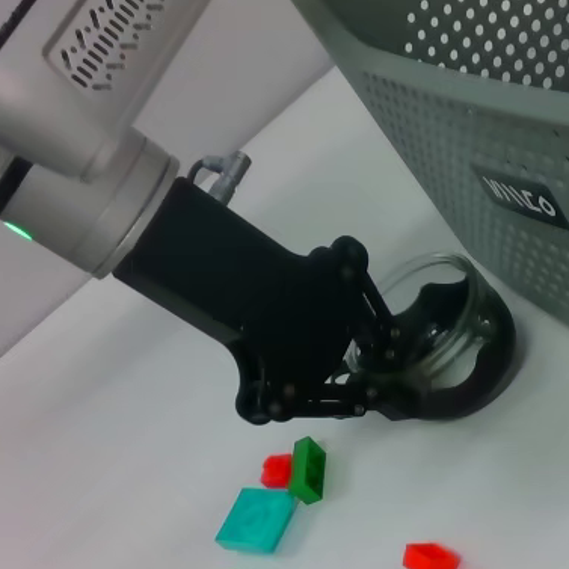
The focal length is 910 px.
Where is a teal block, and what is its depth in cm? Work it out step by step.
Position in the image: (252, 529)
Edges: (242, 549), (272, 490)
Size in the image = sqrt((272 - 242)**2 + (549 - 490)**2) = 66 px
True size ~ 3.2 cm
Depth = focal length * true size / size in the image = 910 * 3.2 / 66 = 44.1 cm
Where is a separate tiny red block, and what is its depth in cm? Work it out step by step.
Position in the image: (433, 563)
Edges: (403, 564), (458, 564)
Size in the image = 458 - 403 = 55 px
True size ~ 2.2 cm
Depth = focal length * true size / size in the image = 910 * 2.2 / 55 = 36.4 cm
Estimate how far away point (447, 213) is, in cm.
45.1
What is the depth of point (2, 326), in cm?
78.2
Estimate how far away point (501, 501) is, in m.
0.38
